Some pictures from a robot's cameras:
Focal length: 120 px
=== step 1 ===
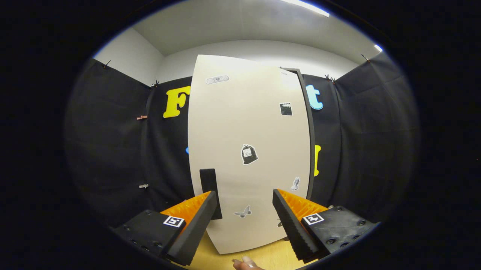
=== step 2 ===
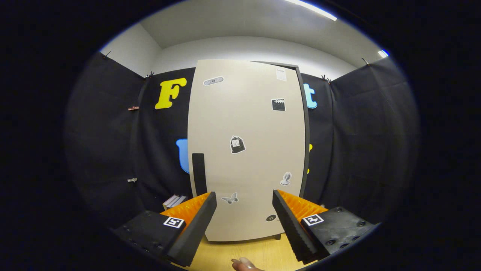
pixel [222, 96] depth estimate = 0.291 m.
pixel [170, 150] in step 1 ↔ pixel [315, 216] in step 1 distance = 0.947 m.
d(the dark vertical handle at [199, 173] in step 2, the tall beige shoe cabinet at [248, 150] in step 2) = 0.138 m.
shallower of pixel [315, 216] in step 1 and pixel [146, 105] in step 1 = Pixel [315, 216] in step 1.
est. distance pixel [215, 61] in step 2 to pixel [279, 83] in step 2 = 0.208 m.
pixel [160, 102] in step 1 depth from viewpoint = 0.811 m.
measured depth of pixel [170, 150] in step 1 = 0.797 m.
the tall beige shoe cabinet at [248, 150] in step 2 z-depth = 0.299 m.
